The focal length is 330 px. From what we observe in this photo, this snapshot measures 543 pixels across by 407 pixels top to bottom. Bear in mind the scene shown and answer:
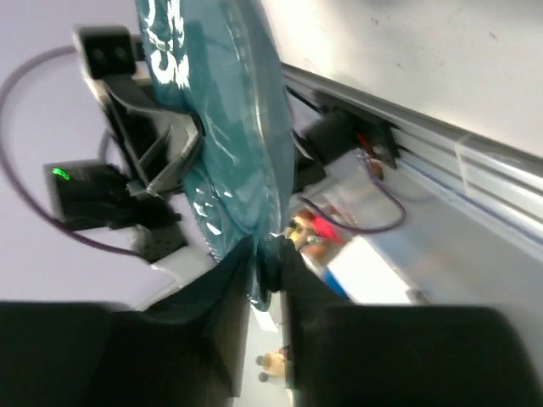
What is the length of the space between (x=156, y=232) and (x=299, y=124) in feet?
1.365

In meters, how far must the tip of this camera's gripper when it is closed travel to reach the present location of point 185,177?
0.117

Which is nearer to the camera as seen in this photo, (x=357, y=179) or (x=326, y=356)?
(x=326, y=356)

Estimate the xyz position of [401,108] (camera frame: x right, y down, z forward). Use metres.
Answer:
(0.122, -0.093, 0.329)

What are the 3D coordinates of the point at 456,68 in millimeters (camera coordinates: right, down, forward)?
(119, -89, 220)

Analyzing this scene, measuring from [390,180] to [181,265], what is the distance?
12.33 inches

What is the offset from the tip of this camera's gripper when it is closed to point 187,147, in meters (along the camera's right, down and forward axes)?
(-0.055, -0.055, 0.072)

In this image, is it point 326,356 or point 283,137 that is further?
point 283,137

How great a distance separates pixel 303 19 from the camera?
412 millimetres

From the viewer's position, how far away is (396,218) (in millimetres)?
579

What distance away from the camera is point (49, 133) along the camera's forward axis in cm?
62.0

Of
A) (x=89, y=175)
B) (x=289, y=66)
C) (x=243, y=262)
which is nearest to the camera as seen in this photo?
(x=243, y=262)

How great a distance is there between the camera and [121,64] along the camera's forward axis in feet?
0.937

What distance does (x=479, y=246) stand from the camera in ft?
1.135

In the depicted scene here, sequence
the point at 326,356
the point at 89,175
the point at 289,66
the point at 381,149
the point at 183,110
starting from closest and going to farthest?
the point at 326,356, the point at 183,110, the point at 89,175, the point at 381,149, the point at 289,66

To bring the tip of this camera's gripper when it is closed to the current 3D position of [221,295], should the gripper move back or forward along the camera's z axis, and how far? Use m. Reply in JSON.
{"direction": "back", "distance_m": 0.068}

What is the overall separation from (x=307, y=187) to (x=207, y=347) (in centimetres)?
40.4

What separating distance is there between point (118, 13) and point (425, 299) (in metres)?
0.850

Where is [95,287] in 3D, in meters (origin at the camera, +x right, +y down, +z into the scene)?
(-0.455, 0.214, 0.822)

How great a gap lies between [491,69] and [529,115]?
35mm

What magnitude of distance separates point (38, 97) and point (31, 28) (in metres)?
0.111

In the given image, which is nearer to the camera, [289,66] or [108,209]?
[108,209]

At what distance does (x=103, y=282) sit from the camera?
2.696ft

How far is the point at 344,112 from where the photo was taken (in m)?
0.436

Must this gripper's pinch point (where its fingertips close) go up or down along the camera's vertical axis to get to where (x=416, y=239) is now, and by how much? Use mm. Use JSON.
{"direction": "down", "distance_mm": 43}

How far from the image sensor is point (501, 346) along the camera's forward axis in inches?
1.21

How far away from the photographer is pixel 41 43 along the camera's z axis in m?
0.560
